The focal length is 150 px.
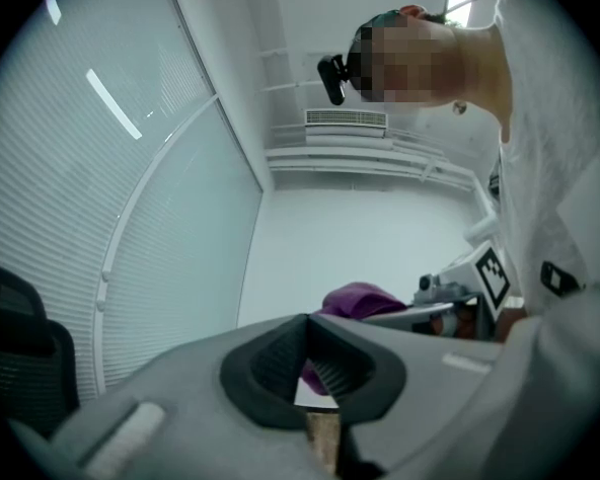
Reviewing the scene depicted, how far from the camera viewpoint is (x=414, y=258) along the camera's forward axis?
1427 mm

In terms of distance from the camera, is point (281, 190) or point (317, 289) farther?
point (281, 190)

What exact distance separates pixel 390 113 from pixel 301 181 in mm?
1510

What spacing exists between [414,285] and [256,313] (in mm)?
1569

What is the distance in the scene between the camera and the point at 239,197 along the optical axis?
1.293 metres

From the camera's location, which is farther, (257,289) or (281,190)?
(281,190)

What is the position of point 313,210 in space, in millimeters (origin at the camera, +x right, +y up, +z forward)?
(168, 366, 1837)

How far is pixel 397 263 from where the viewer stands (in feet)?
4.672

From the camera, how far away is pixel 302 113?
165.8 centimetres

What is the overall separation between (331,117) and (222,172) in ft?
4.084

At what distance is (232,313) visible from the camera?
1199 mm

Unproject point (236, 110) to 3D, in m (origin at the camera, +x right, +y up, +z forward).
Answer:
(-0.533, 1.093, 1.003)

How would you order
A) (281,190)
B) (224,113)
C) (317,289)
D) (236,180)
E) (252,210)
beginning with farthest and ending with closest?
(281,190) > (252,210) > (317,289) > (236,180) > (224,113)

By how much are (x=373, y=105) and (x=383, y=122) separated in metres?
0.438

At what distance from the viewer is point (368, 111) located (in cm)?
123.0

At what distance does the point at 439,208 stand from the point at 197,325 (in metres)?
2.940

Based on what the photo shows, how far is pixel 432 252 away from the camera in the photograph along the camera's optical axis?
1.427 metres

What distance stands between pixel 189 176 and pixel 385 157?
1.882 metres

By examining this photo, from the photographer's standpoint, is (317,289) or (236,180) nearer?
(236,180)

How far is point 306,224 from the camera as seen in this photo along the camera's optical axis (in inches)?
68.73

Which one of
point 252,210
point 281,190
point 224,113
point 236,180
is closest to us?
point 224,113

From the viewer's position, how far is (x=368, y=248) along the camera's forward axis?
1.533 m

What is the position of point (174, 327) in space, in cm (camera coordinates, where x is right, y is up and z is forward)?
(-68.6, -48.4, 63.0)
